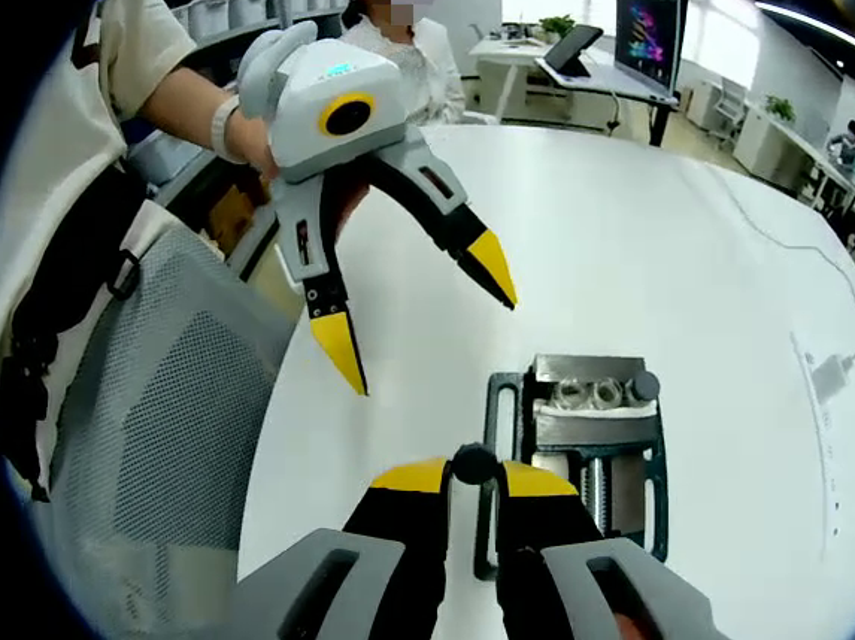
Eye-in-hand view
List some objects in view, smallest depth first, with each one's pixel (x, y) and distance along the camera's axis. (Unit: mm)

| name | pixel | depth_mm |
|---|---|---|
| gray metal shelf | [246, 251] | 1224 |
| white desk | [515, 54] | 1377 |

